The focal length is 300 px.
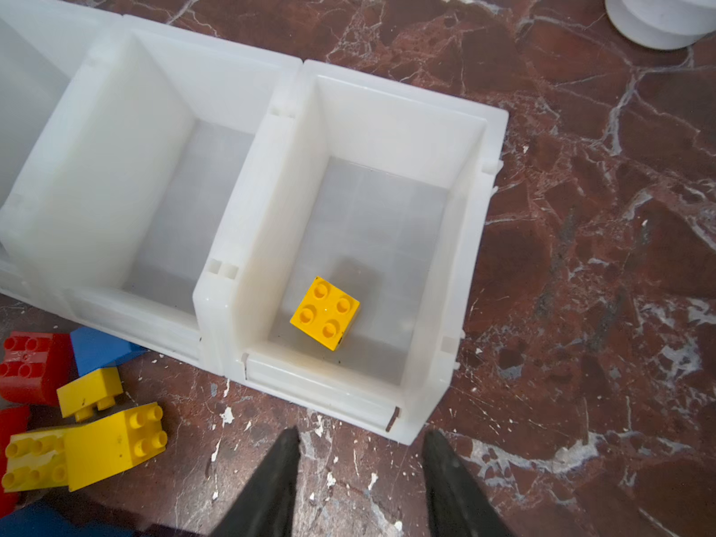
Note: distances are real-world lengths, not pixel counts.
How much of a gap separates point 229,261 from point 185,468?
153 mm

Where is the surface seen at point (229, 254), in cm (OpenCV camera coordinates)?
(-6.6, -0.6, 15.5)

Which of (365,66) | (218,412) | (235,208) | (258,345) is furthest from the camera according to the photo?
(365,66)

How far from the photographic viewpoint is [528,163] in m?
0.247

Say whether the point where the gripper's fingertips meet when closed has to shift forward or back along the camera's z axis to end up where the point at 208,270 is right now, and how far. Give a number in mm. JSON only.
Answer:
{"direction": "forward", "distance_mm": 60}

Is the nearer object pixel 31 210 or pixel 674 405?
pixel 31 210

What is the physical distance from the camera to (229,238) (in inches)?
6.18

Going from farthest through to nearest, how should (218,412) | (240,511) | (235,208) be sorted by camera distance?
(218,412)
(235,208)
(240,511)

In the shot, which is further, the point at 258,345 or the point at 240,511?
the point at 258,345

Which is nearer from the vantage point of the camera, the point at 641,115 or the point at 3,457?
the point at 3,457

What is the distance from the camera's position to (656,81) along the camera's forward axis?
25.9 cm

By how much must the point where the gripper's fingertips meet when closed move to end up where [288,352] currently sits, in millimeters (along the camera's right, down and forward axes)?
(-44, 1, 104)

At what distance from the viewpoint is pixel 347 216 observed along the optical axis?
0.238m

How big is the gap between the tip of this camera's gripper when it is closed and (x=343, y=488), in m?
0.139

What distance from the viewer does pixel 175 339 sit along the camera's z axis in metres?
0.186

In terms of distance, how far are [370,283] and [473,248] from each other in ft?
0.299

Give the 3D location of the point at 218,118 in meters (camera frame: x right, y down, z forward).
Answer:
(-0.115, -0.115, 0.249)

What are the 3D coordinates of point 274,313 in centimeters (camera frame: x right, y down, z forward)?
(-6.1, 3.0, 22.0)

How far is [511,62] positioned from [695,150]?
15.9 cm

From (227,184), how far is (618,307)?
1.022 ft

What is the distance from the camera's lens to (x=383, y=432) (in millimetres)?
178

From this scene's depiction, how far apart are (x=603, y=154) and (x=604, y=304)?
4.54 inches

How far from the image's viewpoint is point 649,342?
21.5 centimetres

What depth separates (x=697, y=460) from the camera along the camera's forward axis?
0.199 m

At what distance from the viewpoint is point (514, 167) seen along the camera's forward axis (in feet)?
0.810

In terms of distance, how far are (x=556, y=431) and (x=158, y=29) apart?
35.3 cm

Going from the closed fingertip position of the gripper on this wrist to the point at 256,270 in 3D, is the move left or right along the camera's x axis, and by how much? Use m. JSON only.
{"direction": "left", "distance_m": 0.054}
